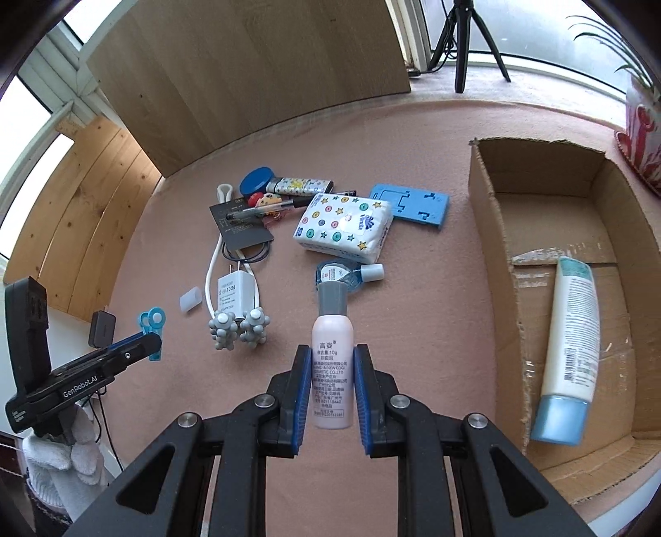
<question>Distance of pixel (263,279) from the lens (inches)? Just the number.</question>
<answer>9.5</answer>
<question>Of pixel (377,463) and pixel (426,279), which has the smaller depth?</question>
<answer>pixel (377,463)</answer>
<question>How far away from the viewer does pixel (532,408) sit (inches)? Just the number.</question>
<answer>4.8</answer>
